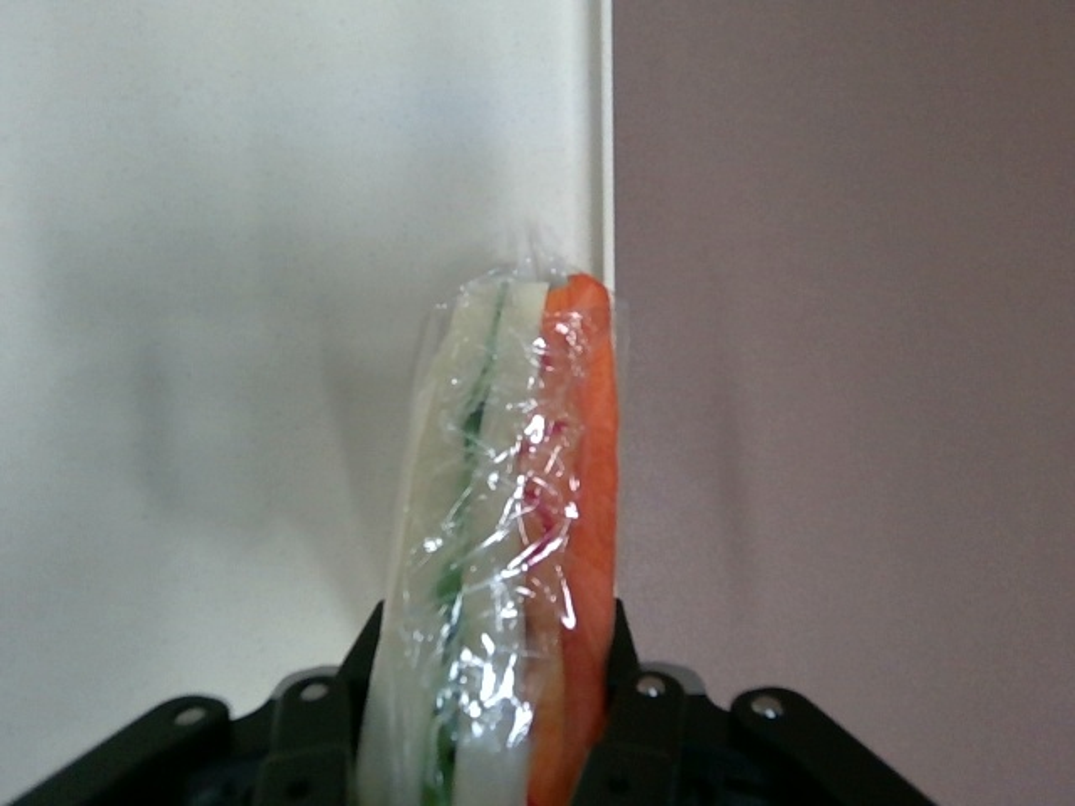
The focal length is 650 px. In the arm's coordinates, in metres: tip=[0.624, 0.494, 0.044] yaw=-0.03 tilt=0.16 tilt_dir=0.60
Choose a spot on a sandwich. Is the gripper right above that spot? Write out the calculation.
Sandwich: pixel (504, 538)
Where the gripper would land: (504, 626)
Gap right in the picture ≈ -0.001 m
Gap up in the picture ≈ 0.029 m
Picture right, in the arm's axes = (cos(yaw), sin(yaw)) = (cos(-0.03), sin(-0.03)) = (1.000, -0.030)
Picture up, in the arm's axes = (-sin(yaw), cos(yaw)) = (0.030, 1.000)
Move = gap right · picture right + gap up · picture up = -0.001 · (1.000, -0.030) + 0.029 · (0.030, 1.000) = (0.000, 0.029) m
New position = tip + move = (0.624, 0.494) + (0.000, 0.029) = (0.624, 0.523) m
Distance to move = √(0.000² + 0.029²) = 0.029 m
Lined up (within 0.02 m)? 0.029 ≥ 0.02, so no
